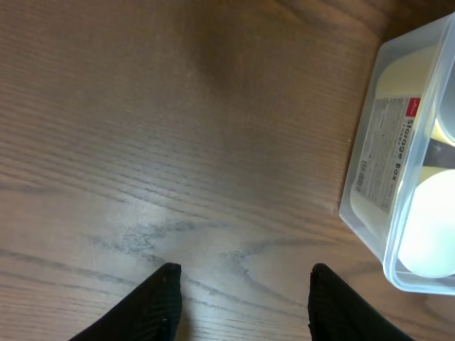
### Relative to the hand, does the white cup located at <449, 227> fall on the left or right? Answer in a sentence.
To center on the white cup located at <449, 227>, the arm must translate right.

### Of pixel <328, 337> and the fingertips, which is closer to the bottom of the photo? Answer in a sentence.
Pixel <328, 337> is nearer the bottom of the photo than the fingertips.

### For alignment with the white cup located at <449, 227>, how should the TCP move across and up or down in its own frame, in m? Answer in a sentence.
To line the gripper up with the white cup located at <449, 227> in its own frame, it should move 0.144 m to the right and 0.052 m down.

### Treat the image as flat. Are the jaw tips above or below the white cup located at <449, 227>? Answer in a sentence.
The jaw tips appear below the white cup located at <449, 227> in the image.

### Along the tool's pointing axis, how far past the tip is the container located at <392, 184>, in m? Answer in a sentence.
The gripper's remaining advance to be level with the container located at <392, 184> is 0.105 m.

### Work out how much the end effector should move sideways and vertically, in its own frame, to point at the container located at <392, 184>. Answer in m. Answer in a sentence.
In the gripper's frame, pointing the fingers straight at the container located at <392, 184> calls for a shift of 0.100 m to the right and 0.021 m down.

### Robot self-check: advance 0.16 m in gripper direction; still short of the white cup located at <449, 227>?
nope

